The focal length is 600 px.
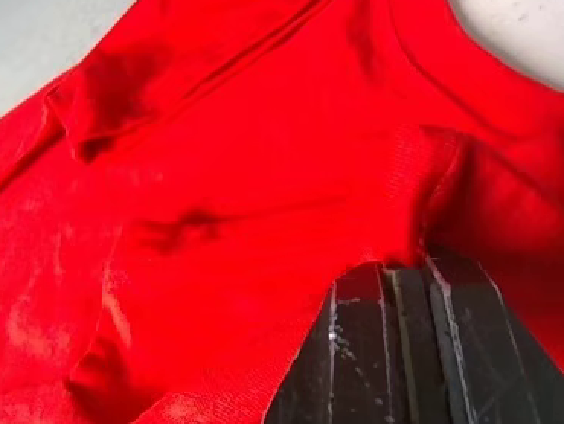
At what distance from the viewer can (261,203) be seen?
169 mm

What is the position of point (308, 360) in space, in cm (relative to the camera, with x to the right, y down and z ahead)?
(0.3, 1.7, 6.7)

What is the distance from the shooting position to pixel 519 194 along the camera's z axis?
10.6 centimetres

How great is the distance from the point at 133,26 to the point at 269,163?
0.107 meters

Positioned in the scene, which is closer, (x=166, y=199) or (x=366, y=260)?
(x=366, y=260)

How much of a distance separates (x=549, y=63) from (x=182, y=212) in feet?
0.361

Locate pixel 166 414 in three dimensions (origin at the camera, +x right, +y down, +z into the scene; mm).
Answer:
(-26, 46, 136)

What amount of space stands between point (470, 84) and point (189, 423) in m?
0.106

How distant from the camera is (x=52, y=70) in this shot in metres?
0.313

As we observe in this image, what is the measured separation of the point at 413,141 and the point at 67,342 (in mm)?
121

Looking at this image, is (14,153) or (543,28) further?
(14,153)

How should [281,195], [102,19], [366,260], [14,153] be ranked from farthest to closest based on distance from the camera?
[102,19]
[14,153]
[281,195]
[366,260]

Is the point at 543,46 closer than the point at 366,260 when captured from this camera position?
No

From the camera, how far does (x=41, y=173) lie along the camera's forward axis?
23.9 centimetres

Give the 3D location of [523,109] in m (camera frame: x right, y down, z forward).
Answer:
(0.056, -0.024, 0.134)

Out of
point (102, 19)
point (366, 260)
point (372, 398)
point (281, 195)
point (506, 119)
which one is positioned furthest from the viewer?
point (102, 19)

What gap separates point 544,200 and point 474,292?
0.133ft

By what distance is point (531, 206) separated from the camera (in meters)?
0.104

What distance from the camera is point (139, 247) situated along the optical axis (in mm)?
170

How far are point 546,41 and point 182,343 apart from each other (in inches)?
4.77

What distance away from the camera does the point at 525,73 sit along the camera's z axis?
0.148 metres

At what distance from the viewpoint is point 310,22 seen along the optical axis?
0.659ft

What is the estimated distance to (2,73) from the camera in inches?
13.71
